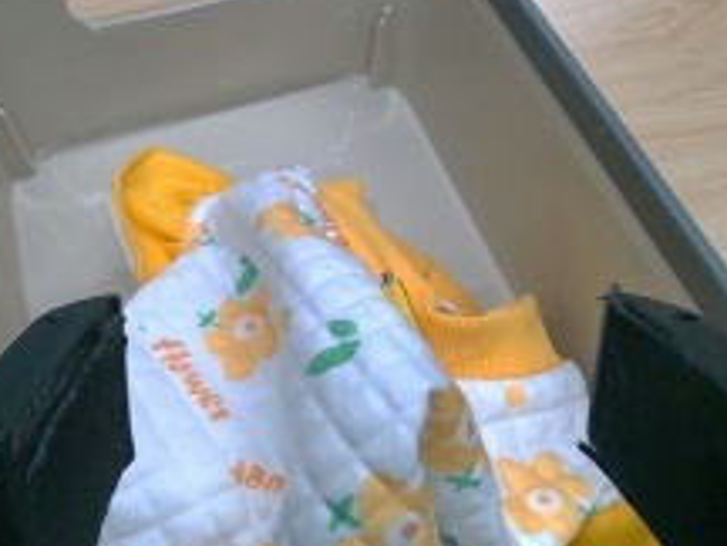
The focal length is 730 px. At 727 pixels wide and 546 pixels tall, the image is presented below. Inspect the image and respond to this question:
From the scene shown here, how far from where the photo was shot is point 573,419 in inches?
9.01

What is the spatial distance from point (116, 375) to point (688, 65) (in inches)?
13.30

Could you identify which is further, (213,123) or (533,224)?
(213,123)

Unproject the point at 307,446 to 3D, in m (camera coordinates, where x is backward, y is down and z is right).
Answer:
(-0.152, 0.037, -0.012)

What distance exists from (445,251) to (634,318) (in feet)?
0.638

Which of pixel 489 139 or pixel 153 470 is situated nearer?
pixel 153 470

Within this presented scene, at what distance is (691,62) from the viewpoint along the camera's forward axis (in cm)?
35.7

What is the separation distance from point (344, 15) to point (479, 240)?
106 millimetres

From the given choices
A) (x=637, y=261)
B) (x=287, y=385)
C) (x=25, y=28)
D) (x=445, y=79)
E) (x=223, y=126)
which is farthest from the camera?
(x=223, y=126)

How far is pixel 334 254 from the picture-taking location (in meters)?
0.184

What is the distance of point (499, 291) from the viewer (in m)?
0.280

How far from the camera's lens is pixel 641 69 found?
1.157 feet

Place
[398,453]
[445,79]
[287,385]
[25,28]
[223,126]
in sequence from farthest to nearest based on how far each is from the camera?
[223,126], [445,79], [25,28], [287,385], [398,453]

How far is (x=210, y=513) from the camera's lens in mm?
170

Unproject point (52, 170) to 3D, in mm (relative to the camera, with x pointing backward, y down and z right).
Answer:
(-292, -43, -129)

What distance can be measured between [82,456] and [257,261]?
0.428ft

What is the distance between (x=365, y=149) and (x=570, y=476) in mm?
159

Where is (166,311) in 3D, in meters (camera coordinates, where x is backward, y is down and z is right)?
(-0.210, 0.011, -0.058)

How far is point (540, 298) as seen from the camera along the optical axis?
0.261 meters

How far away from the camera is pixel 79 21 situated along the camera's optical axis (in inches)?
10.30

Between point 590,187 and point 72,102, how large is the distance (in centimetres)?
19.8

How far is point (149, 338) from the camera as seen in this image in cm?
20.1

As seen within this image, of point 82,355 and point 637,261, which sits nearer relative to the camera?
point 82,355
